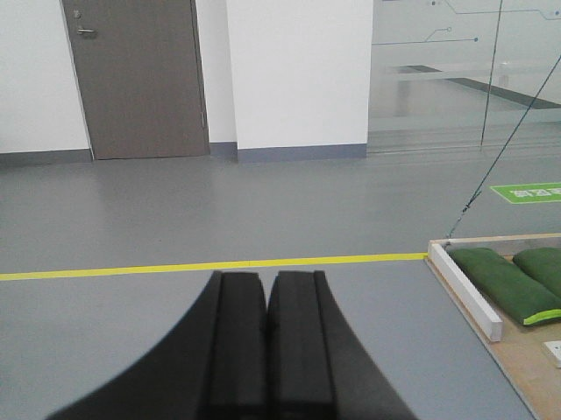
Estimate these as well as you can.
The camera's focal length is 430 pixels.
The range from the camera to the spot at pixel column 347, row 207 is 2.36 m.
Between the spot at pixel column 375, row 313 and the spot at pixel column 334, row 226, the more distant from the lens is the spot at pixel column 334, row 226.
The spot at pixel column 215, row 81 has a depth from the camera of 3.21 m.
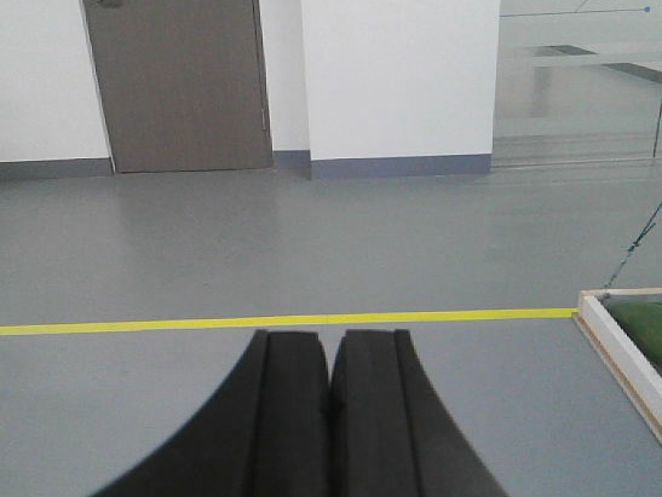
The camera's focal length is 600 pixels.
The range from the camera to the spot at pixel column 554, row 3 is 2.91 m.
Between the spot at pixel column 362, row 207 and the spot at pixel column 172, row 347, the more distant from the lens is the spot at pixel column 362, row 207.
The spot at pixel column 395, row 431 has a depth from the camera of 0.10 m.
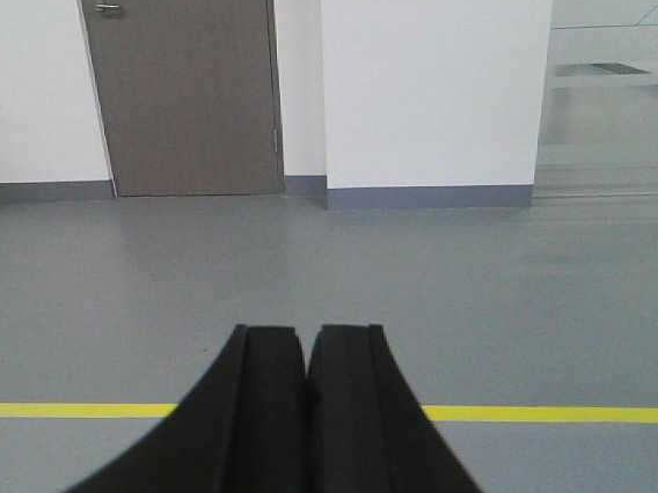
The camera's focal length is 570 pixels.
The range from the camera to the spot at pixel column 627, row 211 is 2.59 m.
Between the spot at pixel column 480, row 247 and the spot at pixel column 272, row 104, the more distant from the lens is the spot at pixel column 272, row 104.
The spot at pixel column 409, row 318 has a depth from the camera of 1.83 m.
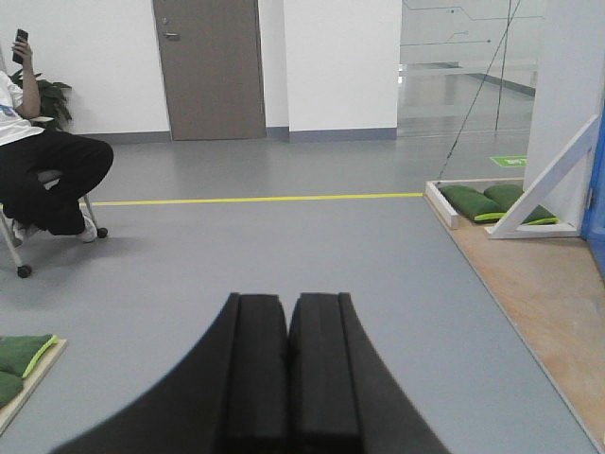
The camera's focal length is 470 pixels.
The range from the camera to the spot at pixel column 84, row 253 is 2.27 m.
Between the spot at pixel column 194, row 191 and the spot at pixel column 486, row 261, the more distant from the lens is the spot at pixel column 194, row 191.
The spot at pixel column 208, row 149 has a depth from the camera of 4.07 m.
